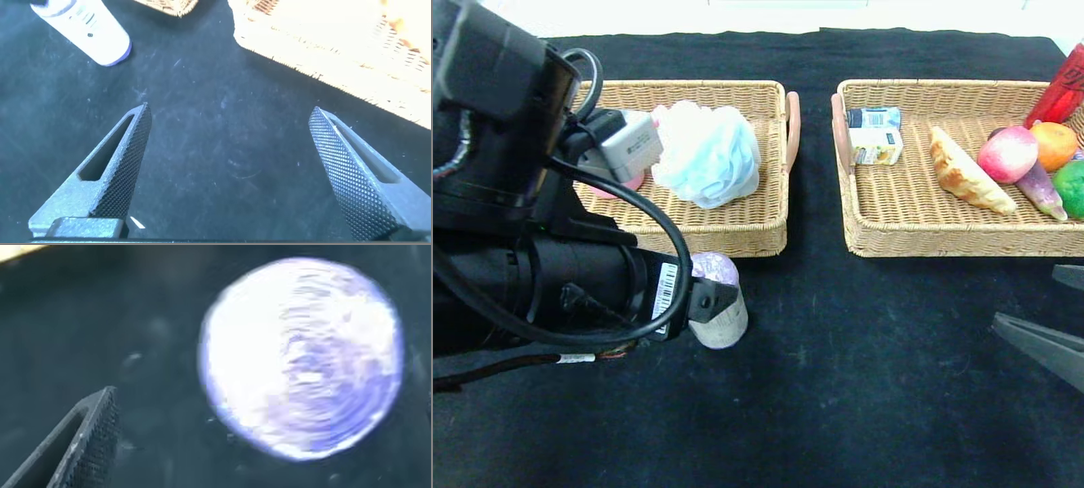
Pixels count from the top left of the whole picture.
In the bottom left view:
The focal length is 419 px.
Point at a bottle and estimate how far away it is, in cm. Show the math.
Location: (302, 356)
Endpoints: (302, 258), (302, 460)
Size in pixels = 460 - 258 = 202 px
Actual size ≈ 6.2 cm
Depth = focal length · actual size / size in pixels = 419 · 6.2 / 202 = 12.9 cm
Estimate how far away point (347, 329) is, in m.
0.128
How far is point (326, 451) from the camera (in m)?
0.134
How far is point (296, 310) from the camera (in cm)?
12.5
